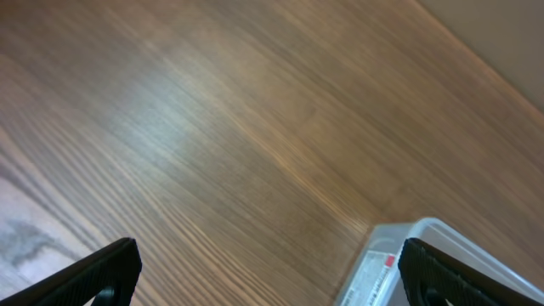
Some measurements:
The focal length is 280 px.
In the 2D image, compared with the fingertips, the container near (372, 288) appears lower.
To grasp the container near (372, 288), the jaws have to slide right.
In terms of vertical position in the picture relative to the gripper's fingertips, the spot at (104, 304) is further down.
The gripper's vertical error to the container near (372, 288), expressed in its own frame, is 7 inches down.
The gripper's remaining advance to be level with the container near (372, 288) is 5 inches.
